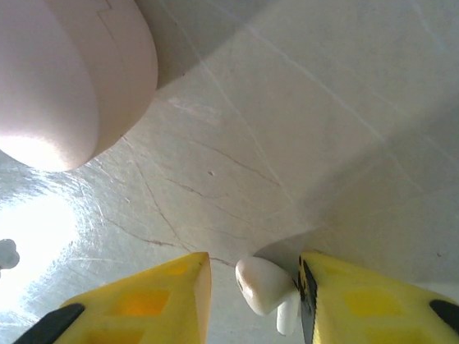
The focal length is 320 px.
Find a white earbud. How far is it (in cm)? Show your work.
Pixel: (265, 285)
Edges: (254, 310), (286, 271)
Apparent span = sqrt((286 - 254)^2 + (310 - 271)^2) = 50 px
Actual span ≈ 1.4 cm
Depth = focal length * actual span / apparent span = 320 * 1.4 / 50 = 9.0 cm
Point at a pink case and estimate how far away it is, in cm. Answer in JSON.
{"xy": [57, 57], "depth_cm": 4.8}
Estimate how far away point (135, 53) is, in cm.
5.9
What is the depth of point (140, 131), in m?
0.09
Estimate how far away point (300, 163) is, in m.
0.07
